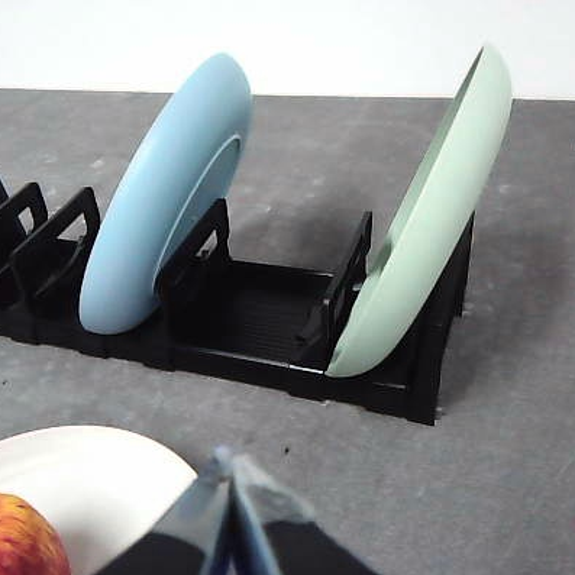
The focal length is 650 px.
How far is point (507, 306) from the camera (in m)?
0.459
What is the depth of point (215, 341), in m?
0.468
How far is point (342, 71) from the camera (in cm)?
76.8
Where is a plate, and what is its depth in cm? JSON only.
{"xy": [184, 162], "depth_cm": 34.9}
